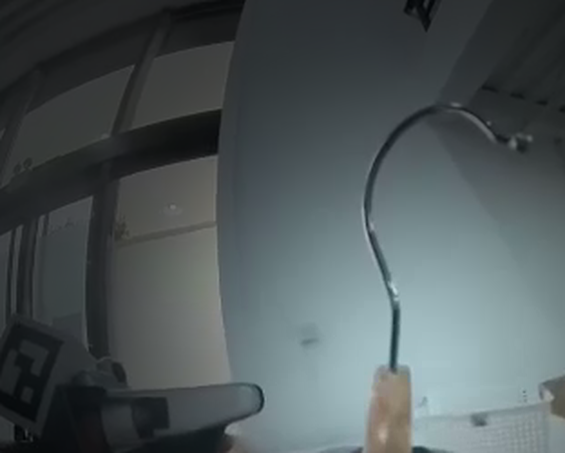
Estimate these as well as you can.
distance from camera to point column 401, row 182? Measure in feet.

About 4.6 ft.

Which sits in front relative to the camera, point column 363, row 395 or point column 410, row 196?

Point column 363, row 395.

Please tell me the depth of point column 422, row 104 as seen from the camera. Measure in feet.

About 5.2 ft.

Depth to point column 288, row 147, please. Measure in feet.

About 5.1 ft.

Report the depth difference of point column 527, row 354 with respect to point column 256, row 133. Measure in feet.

About -2.3 ft.

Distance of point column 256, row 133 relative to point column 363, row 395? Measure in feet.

About 4.8 ft.

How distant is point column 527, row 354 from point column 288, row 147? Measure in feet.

About 5.7 ft.

